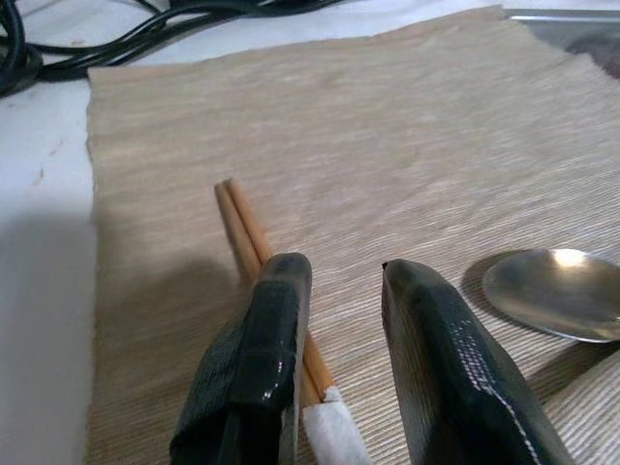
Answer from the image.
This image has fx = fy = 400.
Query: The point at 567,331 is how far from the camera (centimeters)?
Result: 14.8 cm
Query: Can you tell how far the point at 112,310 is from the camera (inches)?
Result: 6.0 in
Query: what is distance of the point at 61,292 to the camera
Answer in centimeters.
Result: 15.9 cm
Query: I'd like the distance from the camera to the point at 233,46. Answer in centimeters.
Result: 29.6 cm
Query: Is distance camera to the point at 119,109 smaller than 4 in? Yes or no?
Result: no
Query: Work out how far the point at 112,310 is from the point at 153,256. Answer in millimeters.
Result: 28 mm
